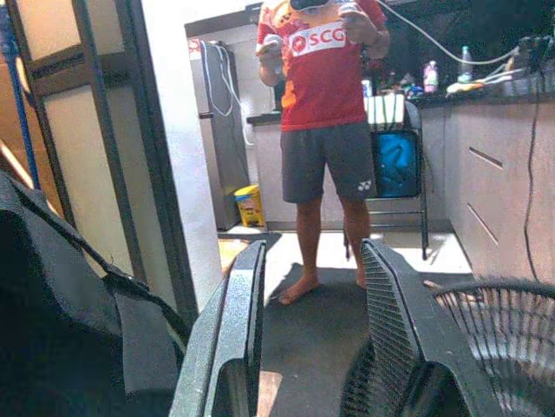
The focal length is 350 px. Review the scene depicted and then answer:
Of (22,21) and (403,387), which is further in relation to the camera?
(22,21)

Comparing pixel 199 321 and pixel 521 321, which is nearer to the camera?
pixel 199 321

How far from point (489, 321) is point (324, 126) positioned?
3.353ft

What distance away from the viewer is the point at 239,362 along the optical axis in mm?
67

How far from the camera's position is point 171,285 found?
1076 millimetres

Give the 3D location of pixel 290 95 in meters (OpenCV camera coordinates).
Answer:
(0.047, -0.396, 1.283)

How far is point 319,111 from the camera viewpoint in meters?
1.24

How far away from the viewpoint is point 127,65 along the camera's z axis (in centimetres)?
93.7

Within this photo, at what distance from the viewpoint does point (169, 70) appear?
1048 millimetres

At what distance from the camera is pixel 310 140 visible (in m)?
1.27

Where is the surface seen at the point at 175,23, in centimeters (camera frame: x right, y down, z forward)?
(-32.0, -55.8, 108.4)

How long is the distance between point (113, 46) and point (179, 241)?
1.873 feet

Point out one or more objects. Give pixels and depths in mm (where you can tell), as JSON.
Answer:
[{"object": "barefoot person", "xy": [325, 114], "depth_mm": 1239}, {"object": "yellow container", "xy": [250, 204]}, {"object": "dark mat", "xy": [321, 322]}]

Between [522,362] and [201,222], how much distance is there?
1.00 m

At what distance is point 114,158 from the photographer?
0.88 metres

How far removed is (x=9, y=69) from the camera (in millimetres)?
1054

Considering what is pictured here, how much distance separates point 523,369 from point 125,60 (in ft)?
3.40

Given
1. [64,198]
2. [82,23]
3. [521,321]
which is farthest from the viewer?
[64,198]
